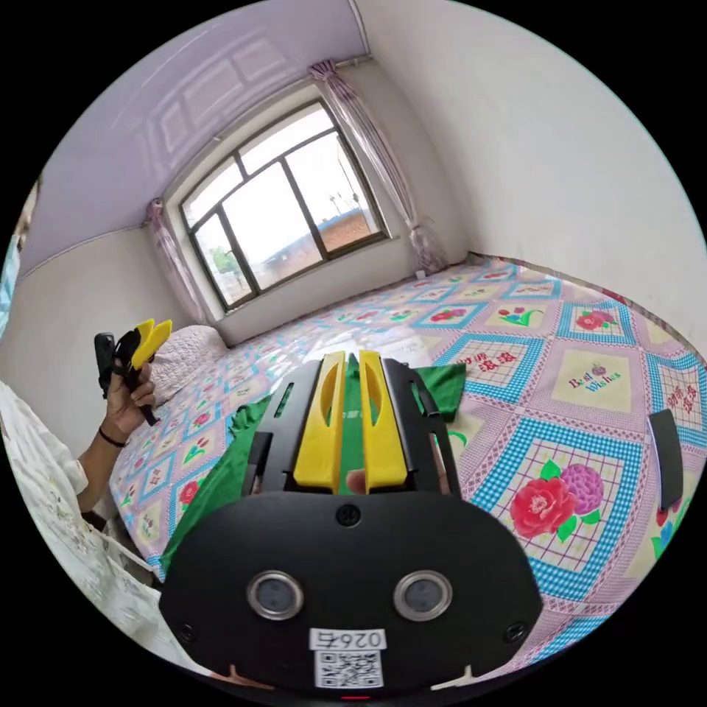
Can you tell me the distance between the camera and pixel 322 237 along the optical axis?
2172 millimetres

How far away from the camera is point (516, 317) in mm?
660

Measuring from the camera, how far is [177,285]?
2357mm

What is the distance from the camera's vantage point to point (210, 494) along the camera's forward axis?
0.47 m

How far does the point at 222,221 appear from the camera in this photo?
2196 millimetres

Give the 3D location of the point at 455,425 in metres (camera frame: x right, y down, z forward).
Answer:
(0.224, 0.149, 0.416)

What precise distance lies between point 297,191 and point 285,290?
121.3 cm

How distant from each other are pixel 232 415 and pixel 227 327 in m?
2.32

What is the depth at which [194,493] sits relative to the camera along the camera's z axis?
1.664 feet

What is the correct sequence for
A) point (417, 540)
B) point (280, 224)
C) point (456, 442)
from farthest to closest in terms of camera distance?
1. point (280, 224)
2. point (456, 442)
3. point (417, 540)

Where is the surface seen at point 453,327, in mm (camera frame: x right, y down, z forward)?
(410, -126, 804)

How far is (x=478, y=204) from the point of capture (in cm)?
121.6

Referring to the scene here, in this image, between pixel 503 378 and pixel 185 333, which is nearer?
pixel 503 378

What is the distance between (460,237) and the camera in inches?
67.55

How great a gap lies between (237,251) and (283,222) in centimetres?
80.1

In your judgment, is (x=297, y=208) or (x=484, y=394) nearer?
(x=484, y=394)

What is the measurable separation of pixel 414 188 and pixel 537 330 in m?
1.82

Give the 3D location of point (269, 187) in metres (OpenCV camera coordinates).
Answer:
(-1.042, -2.080, 1.931)

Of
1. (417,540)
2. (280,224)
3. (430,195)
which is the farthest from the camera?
(280,224)

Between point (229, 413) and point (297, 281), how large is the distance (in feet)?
5.71

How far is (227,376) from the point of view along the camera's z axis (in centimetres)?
154.4

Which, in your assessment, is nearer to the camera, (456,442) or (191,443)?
(456,442)

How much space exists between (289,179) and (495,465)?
295.0 centimetres
